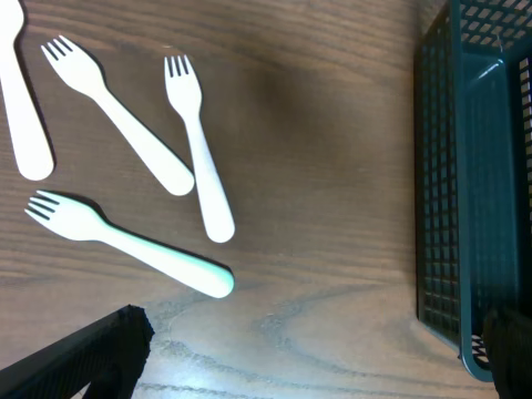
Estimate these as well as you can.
### to point at the fork at (78, 68) how must the gripper move in left right and up down
18.0 cm left / 4.3 cm up

### does the gripper need to shift left to line up with the black basket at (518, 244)
Write 1 for yes and 0 for no.
0

### How far away from the viewer does the fork at (78, 68) sit?
27.3 cm

### Along the approach axis only, how far from the fingertips to the black basket?
20.8 cm

